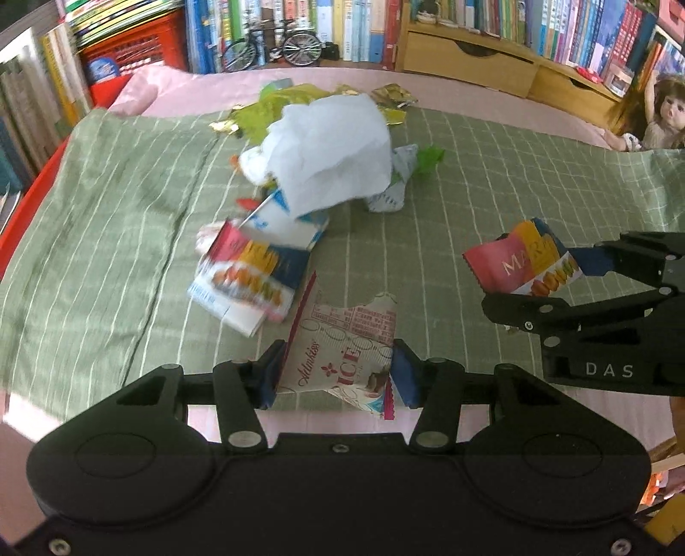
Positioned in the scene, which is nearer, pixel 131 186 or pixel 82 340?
pixel 82 340

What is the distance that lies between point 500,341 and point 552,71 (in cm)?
52.8

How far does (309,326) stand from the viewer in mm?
141

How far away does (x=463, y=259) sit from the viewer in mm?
258

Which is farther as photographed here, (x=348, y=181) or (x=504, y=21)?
(x=504, y=21)

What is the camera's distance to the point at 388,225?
27.2 cm

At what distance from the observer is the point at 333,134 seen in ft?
0.70

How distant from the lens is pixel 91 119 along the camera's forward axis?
0.926ft

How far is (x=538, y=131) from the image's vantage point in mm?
386

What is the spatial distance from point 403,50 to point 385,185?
0.39m

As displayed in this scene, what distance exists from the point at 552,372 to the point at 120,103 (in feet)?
1.90

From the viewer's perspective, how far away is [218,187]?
0.953 feet

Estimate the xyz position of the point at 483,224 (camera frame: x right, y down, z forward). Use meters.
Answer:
(0.134, -0.042, 0.278)

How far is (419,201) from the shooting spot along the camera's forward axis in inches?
11.37

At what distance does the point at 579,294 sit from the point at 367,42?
0.50 m

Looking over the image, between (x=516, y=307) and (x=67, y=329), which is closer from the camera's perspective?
(x=516, y=307)

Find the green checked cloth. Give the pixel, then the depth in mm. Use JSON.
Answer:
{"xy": [107, 223], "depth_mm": 264}

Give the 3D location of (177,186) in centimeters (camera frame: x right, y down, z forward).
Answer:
(-16.7, -8.6, 29.1)
